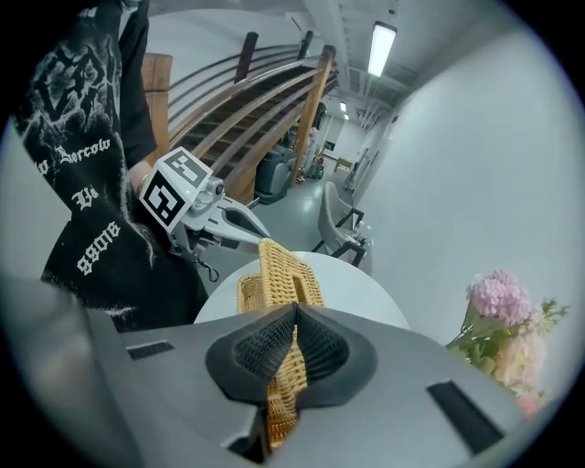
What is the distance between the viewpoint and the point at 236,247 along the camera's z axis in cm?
18.5

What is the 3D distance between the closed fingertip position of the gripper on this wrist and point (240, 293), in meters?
0.11

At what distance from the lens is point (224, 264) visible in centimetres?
118.4

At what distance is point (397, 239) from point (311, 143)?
269.2 cm

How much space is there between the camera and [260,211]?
71.89 inches

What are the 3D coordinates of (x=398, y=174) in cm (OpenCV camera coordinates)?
(111.4, -65.4, 122.8)

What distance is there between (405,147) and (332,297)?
74.93 inches

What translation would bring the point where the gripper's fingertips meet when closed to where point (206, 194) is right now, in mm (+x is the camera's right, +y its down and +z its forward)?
(-111, -107, 57)

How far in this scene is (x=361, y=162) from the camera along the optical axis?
11.221 ft

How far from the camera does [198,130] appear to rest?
1387 mm

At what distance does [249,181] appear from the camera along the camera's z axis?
1462 mm

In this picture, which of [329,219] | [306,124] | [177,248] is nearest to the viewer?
[177,248]

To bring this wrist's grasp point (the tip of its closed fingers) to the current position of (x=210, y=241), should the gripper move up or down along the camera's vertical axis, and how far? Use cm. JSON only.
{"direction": "up", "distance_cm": 4.3}

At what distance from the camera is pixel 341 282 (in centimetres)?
37.0

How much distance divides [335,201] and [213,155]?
1.21m

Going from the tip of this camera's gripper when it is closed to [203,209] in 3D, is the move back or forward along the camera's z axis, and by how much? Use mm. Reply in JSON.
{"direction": "forward", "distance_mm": 49}

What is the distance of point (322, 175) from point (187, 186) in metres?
4.07

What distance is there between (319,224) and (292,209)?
132.2cm

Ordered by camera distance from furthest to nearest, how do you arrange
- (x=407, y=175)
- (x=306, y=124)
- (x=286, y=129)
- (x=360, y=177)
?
(x=360, y=177) → (x=306, y=124) → (x=286, y=129) → (x=407, y=175)

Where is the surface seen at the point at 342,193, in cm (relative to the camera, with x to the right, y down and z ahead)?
(130.0, -113.0, 359.6)

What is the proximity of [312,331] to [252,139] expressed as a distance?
5.671 feet

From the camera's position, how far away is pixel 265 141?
135.6 cm

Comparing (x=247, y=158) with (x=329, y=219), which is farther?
(x=247, y=158)

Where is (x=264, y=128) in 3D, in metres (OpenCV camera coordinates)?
(-0.354, -1.263, 1.398)

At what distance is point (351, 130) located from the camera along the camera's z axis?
3.79 meters

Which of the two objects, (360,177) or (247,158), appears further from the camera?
(360,177)

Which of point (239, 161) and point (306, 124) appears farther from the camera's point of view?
point (306, 124)
